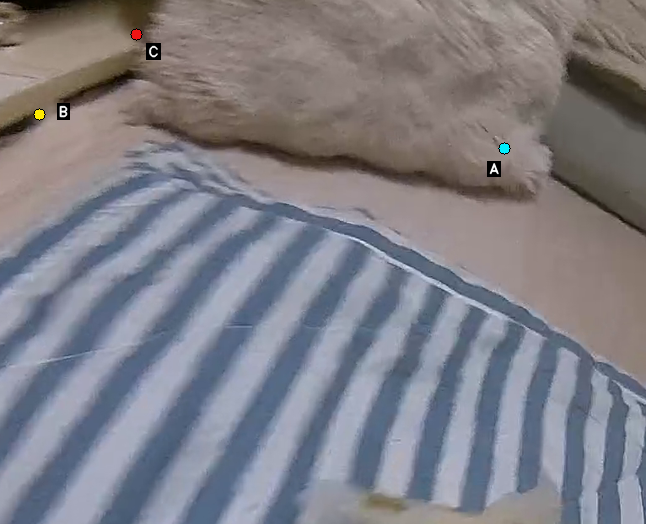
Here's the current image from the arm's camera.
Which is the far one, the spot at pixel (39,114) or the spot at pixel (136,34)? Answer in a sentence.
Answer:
I'd go with the spot at pixel (136,34).
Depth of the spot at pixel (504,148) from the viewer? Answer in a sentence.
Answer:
It's roughly 18.6 inches from the lens.
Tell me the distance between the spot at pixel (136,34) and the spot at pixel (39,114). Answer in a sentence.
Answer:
They're about 5.9 inches apart.
